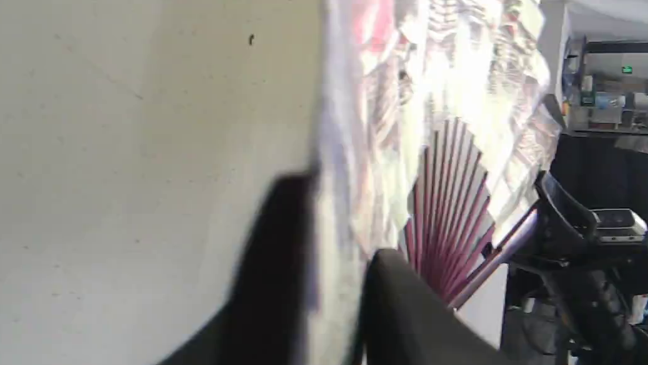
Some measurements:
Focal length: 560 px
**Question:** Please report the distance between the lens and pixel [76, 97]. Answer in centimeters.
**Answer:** I'd say 15.3 centimeters.

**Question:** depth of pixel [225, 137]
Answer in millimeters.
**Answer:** 211 millimeters.

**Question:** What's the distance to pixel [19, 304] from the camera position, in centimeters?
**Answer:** It's about 14.7 centimeters away.

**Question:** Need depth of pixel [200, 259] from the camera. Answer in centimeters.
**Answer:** It's roughly 20.5 centimeters from the lens.

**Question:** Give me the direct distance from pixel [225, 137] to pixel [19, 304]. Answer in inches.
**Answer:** Approximately 3.6 inches.

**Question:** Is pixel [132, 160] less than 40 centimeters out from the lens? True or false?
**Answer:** True.

